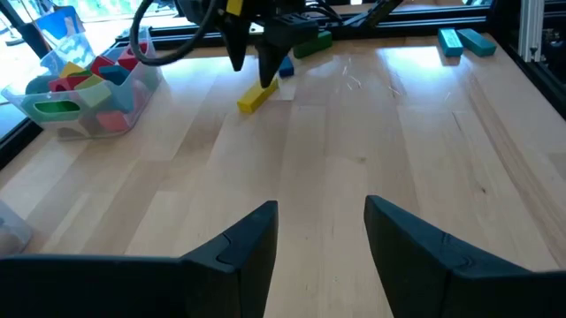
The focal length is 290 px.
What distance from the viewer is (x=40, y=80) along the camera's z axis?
41.0 cm

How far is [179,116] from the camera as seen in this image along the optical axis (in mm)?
423

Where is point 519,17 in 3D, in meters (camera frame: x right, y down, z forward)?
(0.370, -0.229, 0.448)

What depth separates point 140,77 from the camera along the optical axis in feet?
1.435

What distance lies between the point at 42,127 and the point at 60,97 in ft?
0.420

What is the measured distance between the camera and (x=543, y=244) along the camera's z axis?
0.239 meters

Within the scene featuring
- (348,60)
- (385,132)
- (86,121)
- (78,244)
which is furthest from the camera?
(348,60)

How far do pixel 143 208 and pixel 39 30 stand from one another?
272.6cm

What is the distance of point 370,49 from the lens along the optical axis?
1.626 feet

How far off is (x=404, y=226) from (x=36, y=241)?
1.221ft

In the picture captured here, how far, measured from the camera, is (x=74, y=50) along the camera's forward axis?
483 millimetres

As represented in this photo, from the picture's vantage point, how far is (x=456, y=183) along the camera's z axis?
290mm

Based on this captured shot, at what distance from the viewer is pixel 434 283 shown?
0.062 meters

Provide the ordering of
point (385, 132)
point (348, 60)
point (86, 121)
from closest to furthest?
point (385, 132) → point (86, 121) → point (348, 60)

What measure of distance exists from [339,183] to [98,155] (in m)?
0.320

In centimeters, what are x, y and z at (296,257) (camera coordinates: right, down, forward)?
(1.0, 8.5, 25.5)

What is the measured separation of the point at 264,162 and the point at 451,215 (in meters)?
0.201

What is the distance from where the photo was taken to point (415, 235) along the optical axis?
0.236 feet

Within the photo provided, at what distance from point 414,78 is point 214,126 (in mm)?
302

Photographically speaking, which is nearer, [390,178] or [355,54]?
[390,178]

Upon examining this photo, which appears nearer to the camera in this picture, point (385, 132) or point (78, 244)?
point (78, 244)

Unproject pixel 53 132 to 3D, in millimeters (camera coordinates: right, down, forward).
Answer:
(-335, -42, 409)
